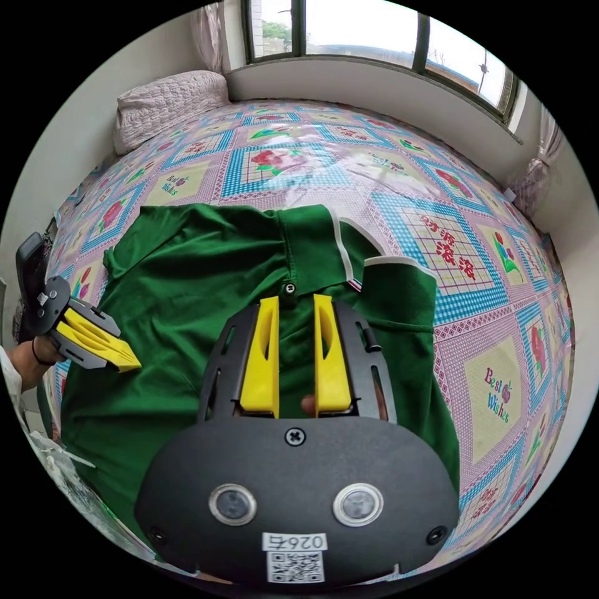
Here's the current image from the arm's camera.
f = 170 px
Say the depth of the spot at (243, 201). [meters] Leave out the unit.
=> 0.258
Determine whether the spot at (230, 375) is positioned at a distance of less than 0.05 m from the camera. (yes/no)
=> No.
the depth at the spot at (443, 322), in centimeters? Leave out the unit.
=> 18.5
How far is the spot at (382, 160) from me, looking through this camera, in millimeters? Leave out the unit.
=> 332
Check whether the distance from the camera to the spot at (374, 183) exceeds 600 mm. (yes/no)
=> No.
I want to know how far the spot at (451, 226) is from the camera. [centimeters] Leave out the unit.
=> 25.5
